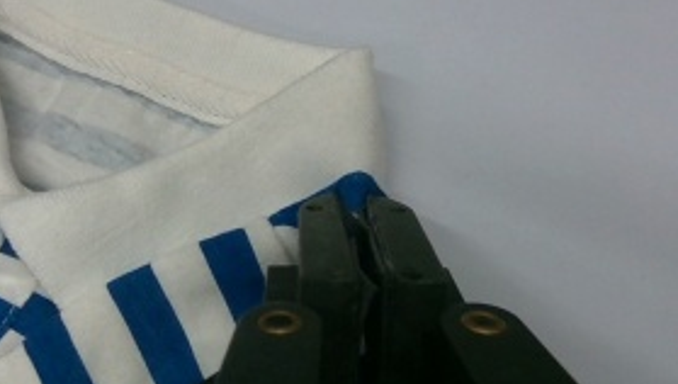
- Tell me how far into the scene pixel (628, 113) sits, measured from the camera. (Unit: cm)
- Approx. 13.1 cm
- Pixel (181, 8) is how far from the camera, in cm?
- Approx. 13.5 cm
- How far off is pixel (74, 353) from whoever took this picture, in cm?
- Approx. 8.2 cm
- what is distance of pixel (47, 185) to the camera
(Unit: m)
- Approx. 0.117 m
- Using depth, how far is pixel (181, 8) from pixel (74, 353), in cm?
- Approx. 9.1 cm
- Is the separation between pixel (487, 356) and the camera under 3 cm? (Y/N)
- N
